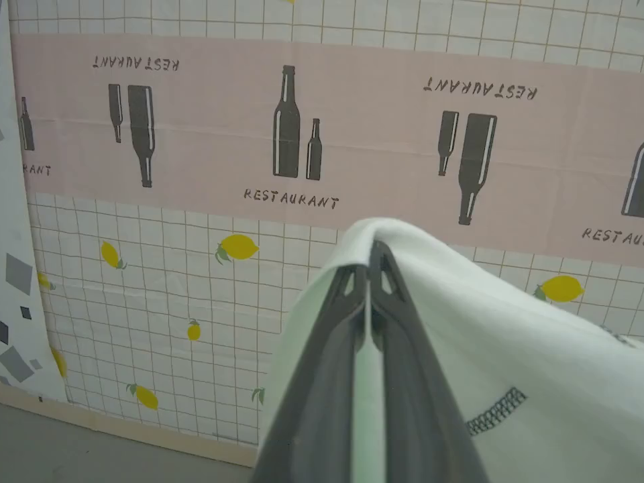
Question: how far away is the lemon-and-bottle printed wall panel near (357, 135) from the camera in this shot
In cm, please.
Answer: around 55.9 cm

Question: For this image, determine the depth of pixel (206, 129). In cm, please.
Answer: around 61.4 cm

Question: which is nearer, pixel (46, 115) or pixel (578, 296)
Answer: pixel (578, 296)

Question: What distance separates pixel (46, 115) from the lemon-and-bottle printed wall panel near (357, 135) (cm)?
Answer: around 62.1 cm

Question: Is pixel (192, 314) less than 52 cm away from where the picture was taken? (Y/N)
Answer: N

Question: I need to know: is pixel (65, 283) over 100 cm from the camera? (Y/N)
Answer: N

